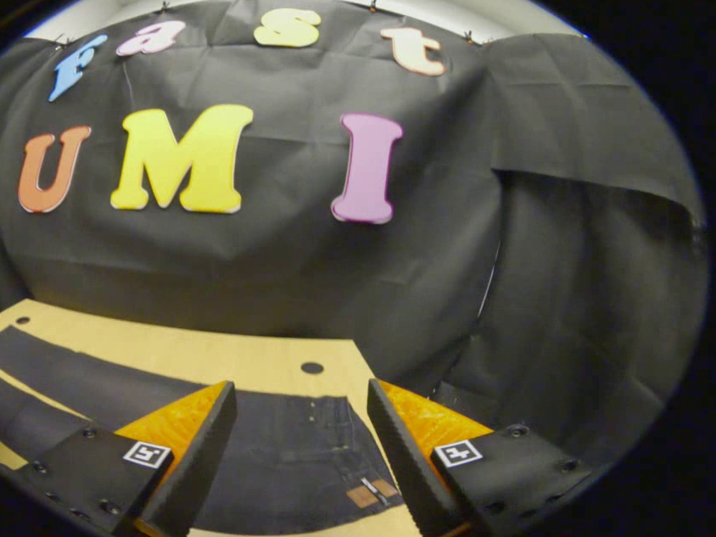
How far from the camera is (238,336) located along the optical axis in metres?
0.64

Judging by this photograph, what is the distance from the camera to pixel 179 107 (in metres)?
0.49

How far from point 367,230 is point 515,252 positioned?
49.8 centimetres

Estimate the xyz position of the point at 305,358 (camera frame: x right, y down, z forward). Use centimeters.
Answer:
(-11.7, 24.3, 60.8)

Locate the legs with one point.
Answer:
[37,377]

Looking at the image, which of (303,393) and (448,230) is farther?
(448,230)

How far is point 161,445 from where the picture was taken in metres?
0.06

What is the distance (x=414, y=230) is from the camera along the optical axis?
75.3 centimetres

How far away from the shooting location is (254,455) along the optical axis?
10.60 inches

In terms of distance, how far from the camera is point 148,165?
0.49 m

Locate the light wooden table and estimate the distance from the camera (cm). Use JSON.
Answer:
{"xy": [232, 356], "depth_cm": 54.4}

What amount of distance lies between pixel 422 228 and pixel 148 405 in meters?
0.80

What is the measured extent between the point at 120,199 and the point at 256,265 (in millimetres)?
427

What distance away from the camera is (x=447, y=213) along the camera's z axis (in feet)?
2.58

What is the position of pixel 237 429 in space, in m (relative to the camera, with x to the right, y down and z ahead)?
(-0.165, 0.277, 0.312)

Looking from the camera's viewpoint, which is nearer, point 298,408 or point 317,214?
point 298,408

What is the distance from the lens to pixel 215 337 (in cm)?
60.4

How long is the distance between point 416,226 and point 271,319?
493 millimetres

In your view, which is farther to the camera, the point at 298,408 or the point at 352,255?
the point at 352,255
